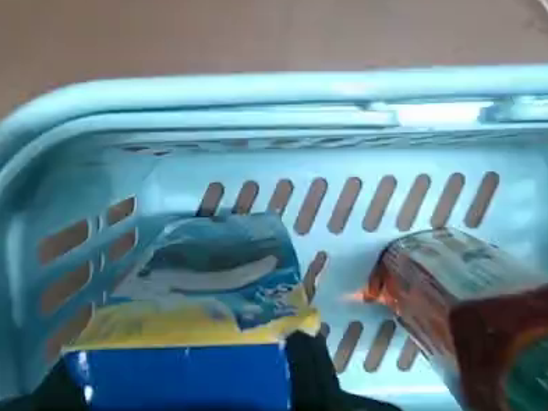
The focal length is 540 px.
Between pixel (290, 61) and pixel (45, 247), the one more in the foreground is pixel (45, 247).
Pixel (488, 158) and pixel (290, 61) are 13.8 centimetres apart.
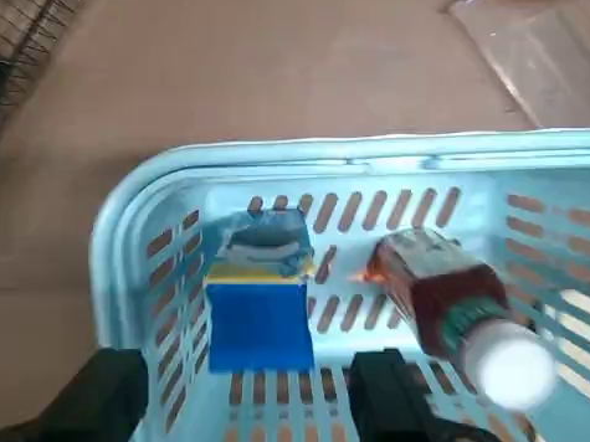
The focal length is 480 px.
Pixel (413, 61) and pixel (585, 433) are 30.1 centimetres apart.
